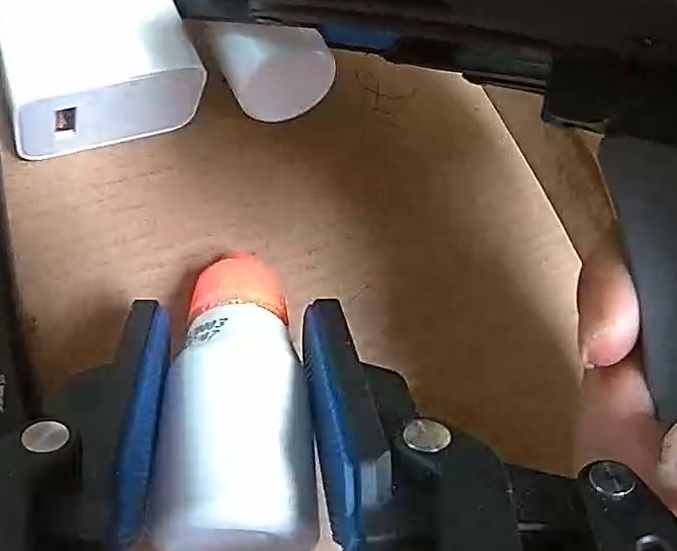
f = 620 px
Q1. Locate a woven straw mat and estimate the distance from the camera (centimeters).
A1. No woven straw mat in this image.

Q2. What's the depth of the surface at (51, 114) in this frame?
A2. 12.5 cm.

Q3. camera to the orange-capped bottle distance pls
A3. 9.2 cm.

